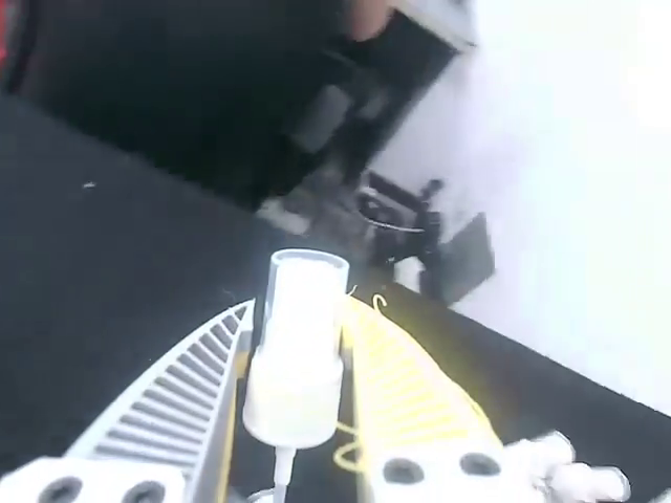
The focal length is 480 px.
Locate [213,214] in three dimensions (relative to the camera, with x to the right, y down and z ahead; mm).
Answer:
(-111, -31, 481)

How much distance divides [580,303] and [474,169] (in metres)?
0.661

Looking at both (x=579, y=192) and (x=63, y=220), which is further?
(x=579, y=192)

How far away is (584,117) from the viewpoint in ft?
3.903

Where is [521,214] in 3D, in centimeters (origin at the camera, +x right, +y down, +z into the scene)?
(53.6, -8.2, 129.1)

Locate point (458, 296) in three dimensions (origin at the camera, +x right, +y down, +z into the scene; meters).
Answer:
(0.413, 0.157, 1.454)

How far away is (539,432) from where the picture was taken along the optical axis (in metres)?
0.503

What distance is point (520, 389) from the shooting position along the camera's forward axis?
534 mm

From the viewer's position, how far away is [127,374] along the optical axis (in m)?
0.336

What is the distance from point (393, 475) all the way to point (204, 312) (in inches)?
13.41

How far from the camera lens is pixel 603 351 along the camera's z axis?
925 mm

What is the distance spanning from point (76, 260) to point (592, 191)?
3.563 ft

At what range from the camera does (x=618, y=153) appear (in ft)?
3.463

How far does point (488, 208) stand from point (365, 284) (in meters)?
1.029

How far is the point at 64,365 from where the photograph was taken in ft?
1.048

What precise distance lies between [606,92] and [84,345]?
1.246 m

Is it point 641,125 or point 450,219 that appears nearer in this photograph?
point 641,125

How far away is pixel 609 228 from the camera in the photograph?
1011mm

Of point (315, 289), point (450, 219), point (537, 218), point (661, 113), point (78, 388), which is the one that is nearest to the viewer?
point (315, 289)

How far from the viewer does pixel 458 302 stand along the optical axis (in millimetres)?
1417

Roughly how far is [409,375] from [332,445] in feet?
1.020

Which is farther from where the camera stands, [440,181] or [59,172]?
[440,181]

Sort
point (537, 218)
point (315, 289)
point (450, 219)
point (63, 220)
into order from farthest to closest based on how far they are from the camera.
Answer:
point (450, 219), point (537, 218), point (63, 220), point (315, 289)
